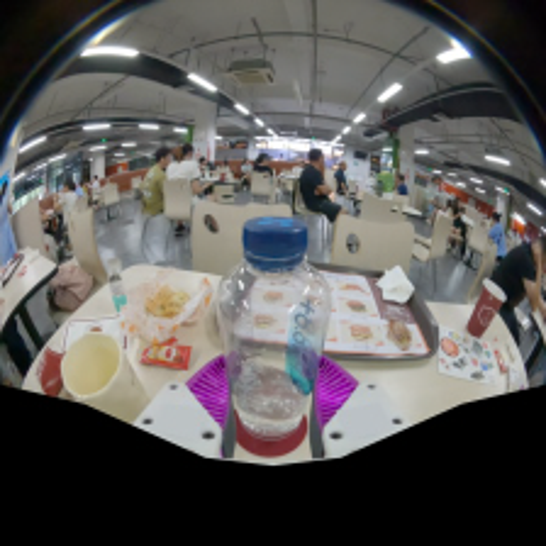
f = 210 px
Out of the capped bottle at pixel column 271, row 330 and the surface at column 157, row 181, the one further from the camera is the surface at column 157, row 181.
The distance between the lens and the surface at column 259, row 340 is 8.3 cm.
Seen from the camera, the surface at column 303, row 430 lies at a depth of 19.4 cm.
Between the surface at column 252, row 188 and the surface at column 430, row 374, the one closer to the camera is the surface at column 430, row 374.
The camera is separated from the surface at column 125, row 318 by 25.3 cm.
The camera sees the surface at column 110, row 242 at a depth of 264.9 cm.
